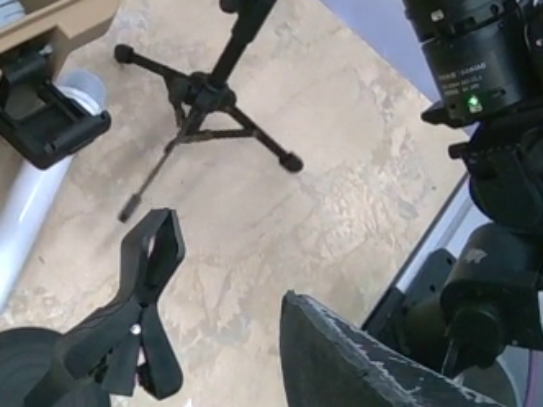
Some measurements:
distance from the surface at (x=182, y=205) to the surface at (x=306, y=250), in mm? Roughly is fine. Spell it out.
one hundred nineteen millimetres
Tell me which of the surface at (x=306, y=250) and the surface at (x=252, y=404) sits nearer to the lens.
the surface at (x=252, y=404)
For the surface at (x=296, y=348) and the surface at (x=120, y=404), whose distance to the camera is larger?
the surface at (x=120, y=404)
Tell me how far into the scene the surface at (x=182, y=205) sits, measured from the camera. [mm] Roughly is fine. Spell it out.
five hundred ninety-one millimetres
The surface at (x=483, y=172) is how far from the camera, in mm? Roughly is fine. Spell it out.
four hundred sixty-one millimetres
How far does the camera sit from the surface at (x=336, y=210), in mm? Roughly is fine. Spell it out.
six hundred seventy-one millimetres
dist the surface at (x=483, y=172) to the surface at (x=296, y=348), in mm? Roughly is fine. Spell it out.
three hundred fifty-one millimetres
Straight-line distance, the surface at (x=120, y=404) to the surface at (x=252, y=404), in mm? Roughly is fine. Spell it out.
one hundred five millimetres
